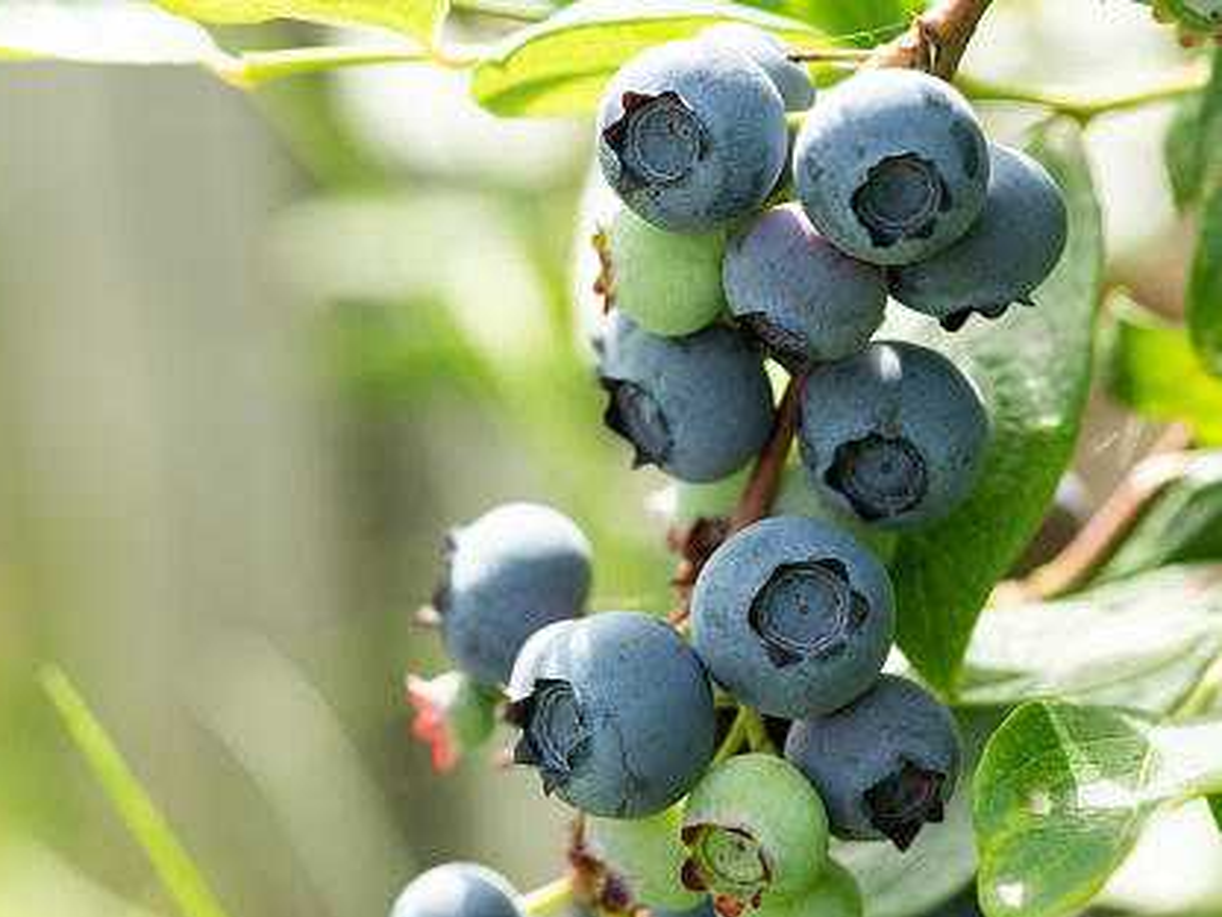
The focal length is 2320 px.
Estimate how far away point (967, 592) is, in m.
0.18
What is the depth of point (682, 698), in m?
0.17
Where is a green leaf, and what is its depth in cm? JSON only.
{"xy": [1017, 430], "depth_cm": 19.2}
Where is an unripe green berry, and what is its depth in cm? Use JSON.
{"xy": [753, 833], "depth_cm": 16.6}
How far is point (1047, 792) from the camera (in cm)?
16.5
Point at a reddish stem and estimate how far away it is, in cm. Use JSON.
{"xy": [756, 480], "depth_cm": 18.1}
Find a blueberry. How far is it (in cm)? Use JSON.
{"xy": [618, 715], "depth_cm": 16.5}
